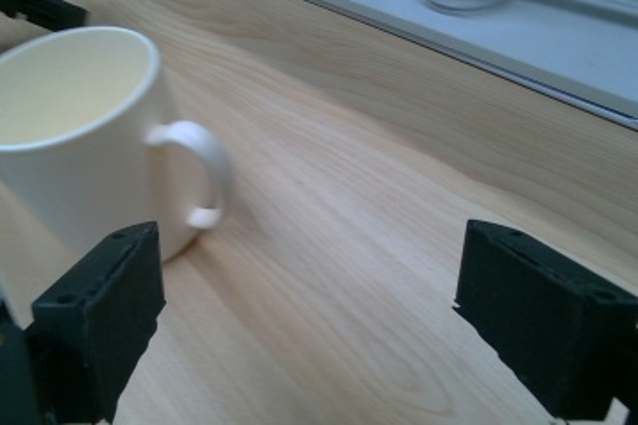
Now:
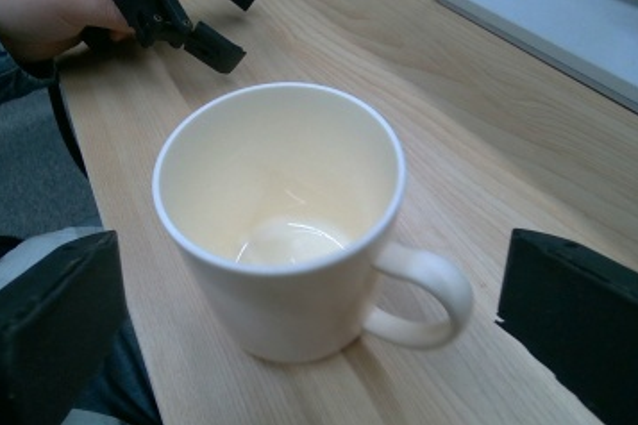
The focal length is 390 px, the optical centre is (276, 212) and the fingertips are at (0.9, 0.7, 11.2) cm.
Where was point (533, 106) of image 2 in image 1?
[339, 49]
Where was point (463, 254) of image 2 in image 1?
[285, 166]
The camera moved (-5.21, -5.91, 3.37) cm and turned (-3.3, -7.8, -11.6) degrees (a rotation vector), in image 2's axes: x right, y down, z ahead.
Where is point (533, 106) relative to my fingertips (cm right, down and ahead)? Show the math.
Same point in image 1: (339, 49)
Lens distortion: small
Corrected for the turn = (339, 49) rotated by (3.3, 7.8, 11.6) degrees = (434, 38)
Disparity in x = 434 - 533 = -99 px
Pixels from centre = 434 - 276 = 158 px
Depth = (focal length * move right - pixels from centre * move ahead) / disparity = (390 * (-5.21) - 158 * 3.37) / (-99) = (-2031.9 - 532.46) / (-99) = -2564.36 / (-99) = 25.9 cm
Right of the camera ~ 17.3 cm
Down from the camera ~ -7.1 cm
From the fingertips = (right, down, depth) - fingertips = (17.3, -7.1, 25.9) - (0.9, 0.7, 11.2) = (16.4, -7.8, 14.7) cm
Between the fingers? no
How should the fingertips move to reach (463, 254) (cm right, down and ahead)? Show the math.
Same point in image 1: (285, 166)
Lens distortion: small
Corrected for the turn = (285, 166) rotated by (3.3, 7.8, 11.6) degrees = (350, 151)
Disparity in x = 350 - 463 = -113 px
Pixels from centre = 350 - 276 = 74 px
Depth = (focal length * move right - pixels from centre * move ahead) / disparity = (390 * (-5.21) - 74 * 3.37) / (-113) = (-2031.9 - 249.38) / (-113) = -2281.28 / (-113) = 20.2 cm
Right of the camera = (x - centre x) * depth / focal length = (463 - 276) * 20.2 / 390 = 9.7 cm
Down from the camera = (y - centre y) * depth / focal length = (254 - 212) * 20.2 / 390 = 2.2 cm
From the fingertips = (right, down, depth) - fingertips = (9.7, 2.2, 20.2) - (0.9, 0.7, 11.2) = (8.8, 1.5, 9.0) cm
Between the fingers? no
